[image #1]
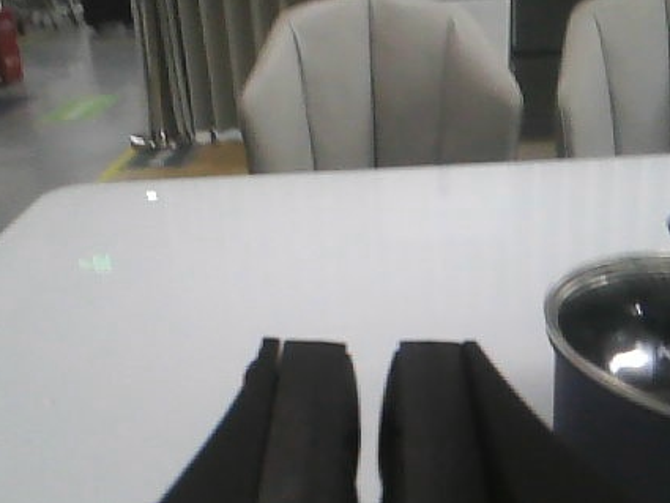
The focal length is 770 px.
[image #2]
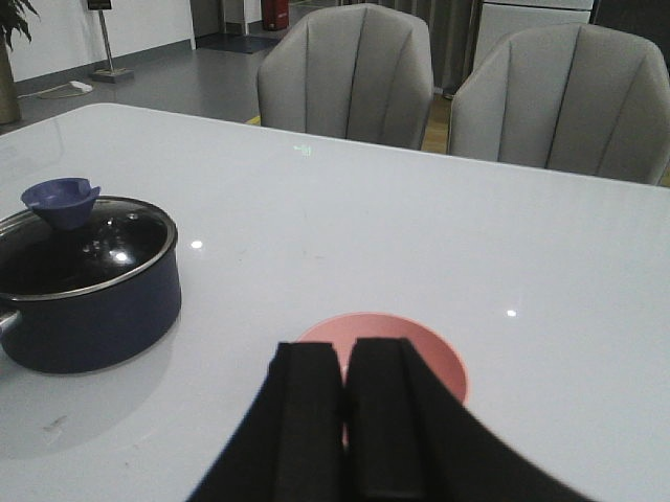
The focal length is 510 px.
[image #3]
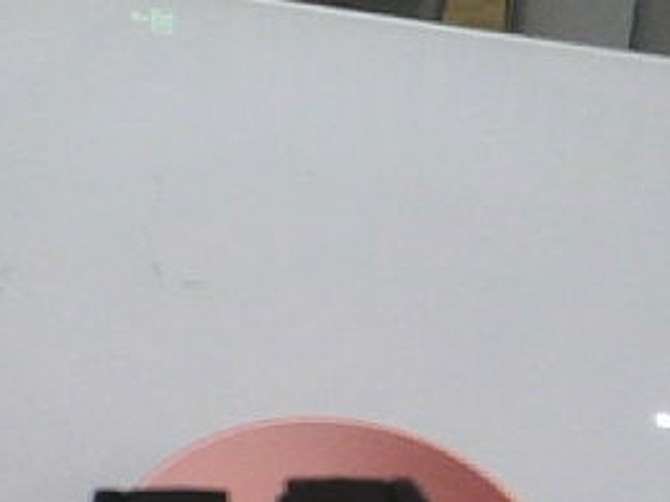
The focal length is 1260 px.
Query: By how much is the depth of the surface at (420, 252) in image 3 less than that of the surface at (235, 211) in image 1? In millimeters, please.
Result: 177 millimetres.
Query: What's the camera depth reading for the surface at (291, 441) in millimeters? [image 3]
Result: 425 millimetres.
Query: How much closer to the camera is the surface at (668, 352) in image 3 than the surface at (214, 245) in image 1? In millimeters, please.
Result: 153 millimetres.
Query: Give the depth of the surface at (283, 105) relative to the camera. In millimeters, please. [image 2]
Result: 1386 millimetres.
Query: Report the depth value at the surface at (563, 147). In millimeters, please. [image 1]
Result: 1245 millimetres.
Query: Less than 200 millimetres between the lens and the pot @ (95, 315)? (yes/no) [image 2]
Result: No.
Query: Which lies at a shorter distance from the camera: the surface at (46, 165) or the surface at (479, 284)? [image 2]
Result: The surface at (479, 284).
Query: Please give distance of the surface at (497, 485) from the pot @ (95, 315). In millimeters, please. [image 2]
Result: 394 millimetres.
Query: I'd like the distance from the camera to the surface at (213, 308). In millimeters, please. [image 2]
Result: 521 millimetres.
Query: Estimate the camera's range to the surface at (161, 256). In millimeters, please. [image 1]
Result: 718 millimetres.
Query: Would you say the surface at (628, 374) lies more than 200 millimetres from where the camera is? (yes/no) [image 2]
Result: Yes.
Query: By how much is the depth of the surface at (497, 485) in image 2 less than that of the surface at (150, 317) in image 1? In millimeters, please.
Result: 538 millimetres.
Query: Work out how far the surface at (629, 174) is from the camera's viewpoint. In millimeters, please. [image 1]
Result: 873 millimetres.
